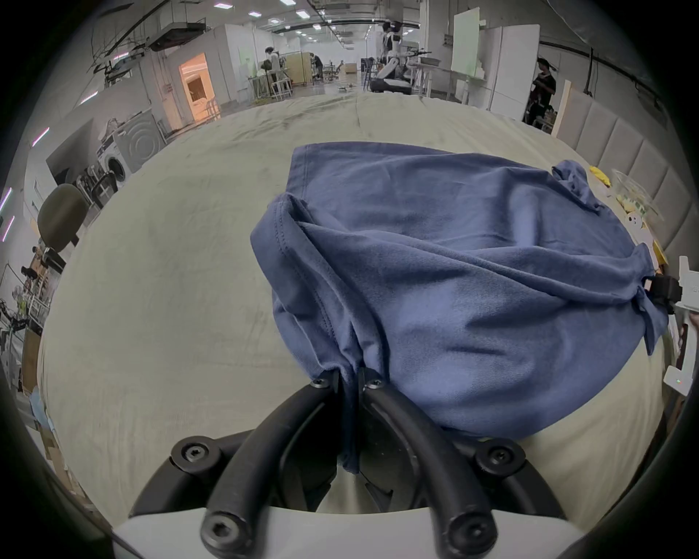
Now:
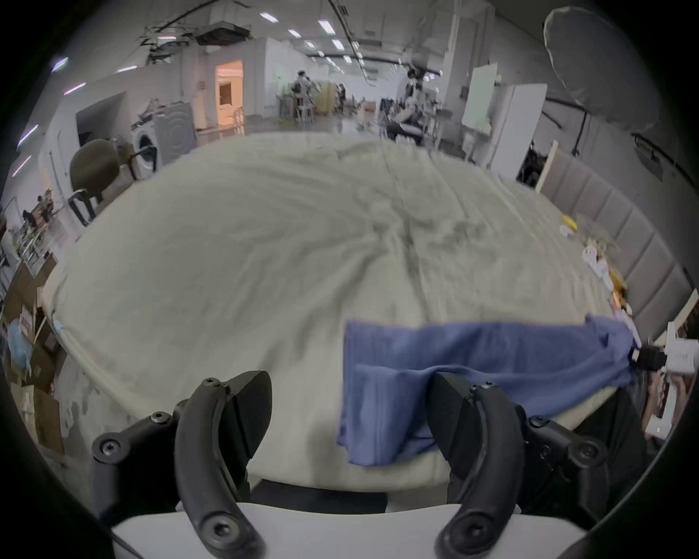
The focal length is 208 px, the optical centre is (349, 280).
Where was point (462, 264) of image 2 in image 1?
hidden
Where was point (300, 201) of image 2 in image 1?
[186, 228]
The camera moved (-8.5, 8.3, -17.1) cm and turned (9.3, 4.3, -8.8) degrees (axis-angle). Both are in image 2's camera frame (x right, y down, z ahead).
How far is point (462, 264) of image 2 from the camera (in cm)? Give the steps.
In image 1: hidden, so can't triangulate
Depth ≈ 27.4 cm
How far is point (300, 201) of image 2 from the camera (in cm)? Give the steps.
In image 1: (186, 228)
Lens distortion: too large to triangulate
Depth ≈ 33.2 cm
